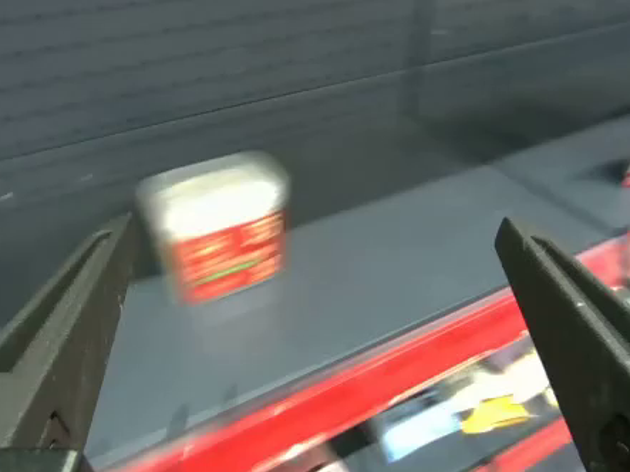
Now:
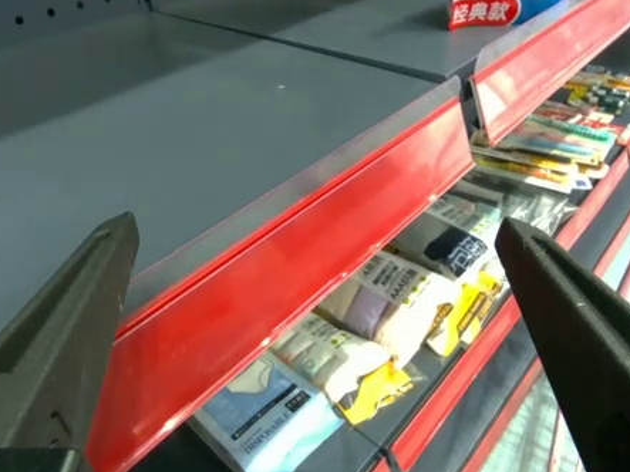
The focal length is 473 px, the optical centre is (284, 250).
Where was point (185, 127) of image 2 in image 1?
[442, 228]
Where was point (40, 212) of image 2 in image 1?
[370, 265]
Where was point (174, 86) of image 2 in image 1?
[431, 192]
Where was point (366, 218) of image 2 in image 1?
hidden
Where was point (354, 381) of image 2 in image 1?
[478, 402]
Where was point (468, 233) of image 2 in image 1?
hidden
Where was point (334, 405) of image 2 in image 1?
[457, 413]
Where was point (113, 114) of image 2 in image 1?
[397, 206]
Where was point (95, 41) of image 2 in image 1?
[372, 136]
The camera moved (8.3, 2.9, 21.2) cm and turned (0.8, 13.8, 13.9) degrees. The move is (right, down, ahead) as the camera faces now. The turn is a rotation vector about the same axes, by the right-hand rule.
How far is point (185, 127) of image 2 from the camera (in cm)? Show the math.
In image 1: (442, 228)
Lens distortion: small
Corrected for the turn = (442, 228) rotated by (-0.8, -13.8, -13.9) degrees = (315, 213)
Disparity in x = 315 - 185 = 130 px
Pixels from centre = 315 - 284 = 31 px
Depth = (focal length * move right - pixels from centre * move ahead) / disparity = (473 * 8.3 - 31 * 21.2) / 130 = (3925.9 - 657.2) / 130 = 3268.7 / 130 = 25.1 cm
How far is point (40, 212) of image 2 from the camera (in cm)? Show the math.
In image 1: (370, 265)
Lens distortion: small
Corrected for the turn = (370, 265) rotated by (-0.8, -13.8, -13.9) degrees = (258, 264)
Disparity in x = 258 - 40 = 218 px
Pixels from centre = 258 - 284 = -26 px
Depth = (focal length * move right - pixels from centre * move ahead) / disparity = (473 * 8.3 - (-26) * 21.2) / 218 = (3925.9 - (-551.2)) / 218 = 4477.1 / 218 = 20.5 cm
